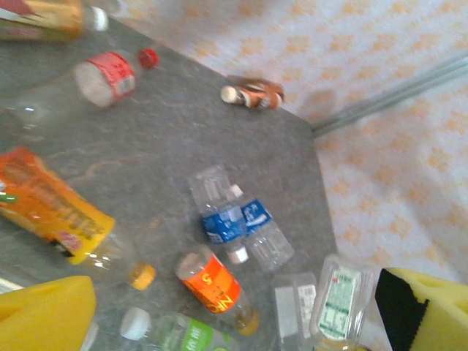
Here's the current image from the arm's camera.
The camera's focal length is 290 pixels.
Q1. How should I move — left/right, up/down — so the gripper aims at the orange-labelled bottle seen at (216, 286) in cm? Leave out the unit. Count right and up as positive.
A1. [-2.4, -23.4]

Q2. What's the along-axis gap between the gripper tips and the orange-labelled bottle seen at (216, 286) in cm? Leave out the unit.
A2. 21.8

